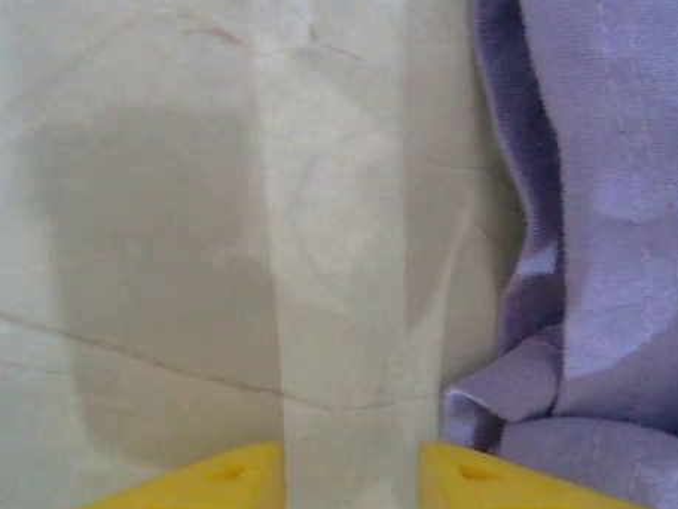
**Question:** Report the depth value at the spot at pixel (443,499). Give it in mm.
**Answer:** 73 mm

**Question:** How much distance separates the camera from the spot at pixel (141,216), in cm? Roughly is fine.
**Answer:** 8 cm

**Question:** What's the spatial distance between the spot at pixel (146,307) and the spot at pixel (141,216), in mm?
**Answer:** 13 mm

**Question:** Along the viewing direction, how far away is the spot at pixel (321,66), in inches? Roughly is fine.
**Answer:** 4 in

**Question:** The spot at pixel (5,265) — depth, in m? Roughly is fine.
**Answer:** 0.08 m

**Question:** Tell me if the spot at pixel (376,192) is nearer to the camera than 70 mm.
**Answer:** no

